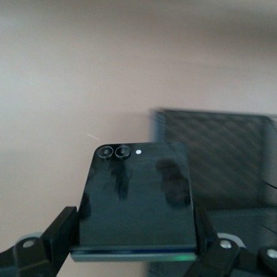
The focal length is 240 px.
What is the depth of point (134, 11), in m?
0.43
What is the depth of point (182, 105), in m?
0.45
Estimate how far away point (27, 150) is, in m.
0.40
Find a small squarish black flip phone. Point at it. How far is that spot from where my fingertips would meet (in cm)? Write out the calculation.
Where the fingertips would meet: at (136, 216), depth ≈ 16.4 cm
Small squarish black flip phone: at (134, 212), depth ≈ 14.0 cm
Forward = object depth - fingertip depth = 14.0 - 16.4 = -2.4 cm
Right of the fingertips ≈ 0.0 cm
Down from the fingertips ≈ -1.1 cm
Distance = √(forward² + right² + down²) = √((-2.4)² + 0.0² + (-1.1)²) = 2.6 cm
